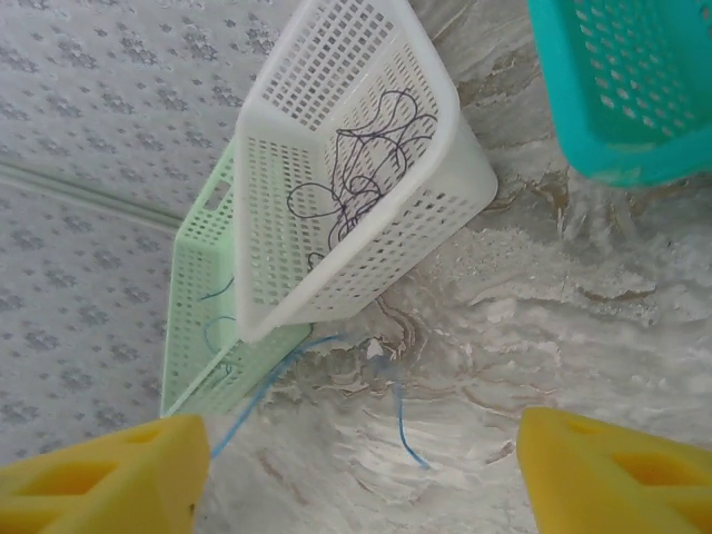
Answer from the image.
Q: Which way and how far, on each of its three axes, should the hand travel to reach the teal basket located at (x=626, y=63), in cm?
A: Right by 12.7 cm, up by 7.2 cm, forward by 15.5 cm
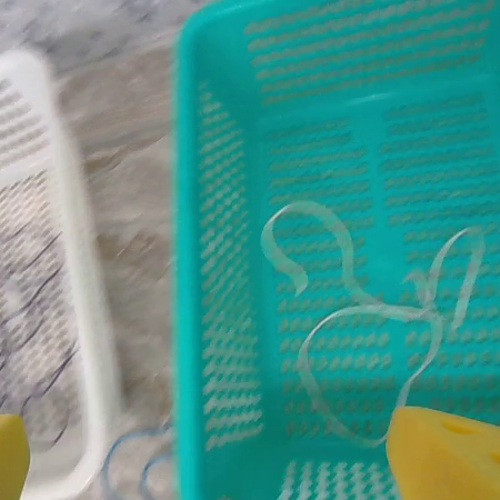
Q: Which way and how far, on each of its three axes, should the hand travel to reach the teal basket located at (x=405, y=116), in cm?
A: Right by 16.4 cm, up by 3.4 cm, forward by 29.8 cm
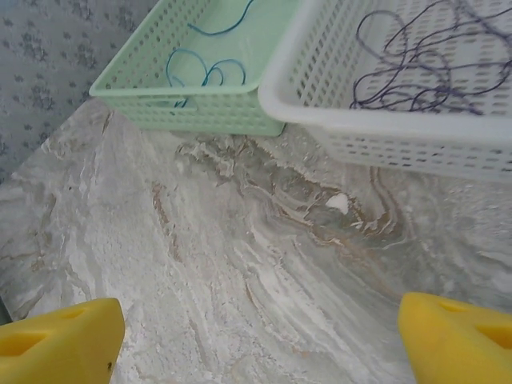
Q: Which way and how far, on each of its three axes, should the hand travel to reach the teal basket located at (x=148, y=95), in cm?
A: Left by 12.1 cm, up by 2.2 cm, forward by 29.1 cm
